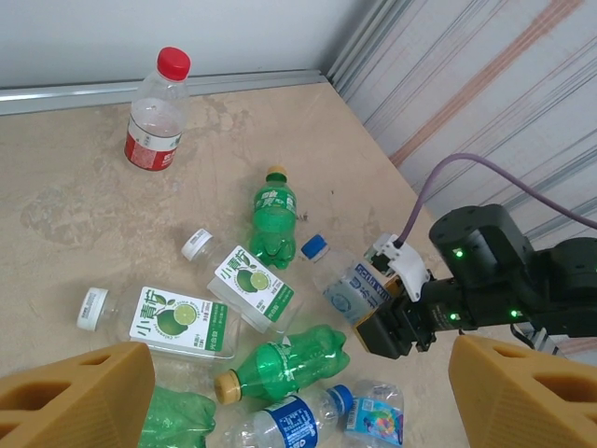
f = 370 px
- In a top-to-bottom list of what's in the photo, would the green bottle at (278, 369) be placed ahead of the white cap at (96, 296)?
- No
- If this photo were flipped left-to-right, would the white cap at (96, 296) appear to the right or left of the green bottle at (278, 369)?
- Right
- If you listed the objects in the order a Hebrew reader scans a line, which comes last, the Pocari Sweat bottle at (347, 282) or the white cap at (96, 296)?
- The white cap
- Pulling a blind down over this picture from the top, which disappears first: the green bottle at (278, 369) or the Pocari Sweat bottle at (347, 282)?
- The Pocari Sweat bottle
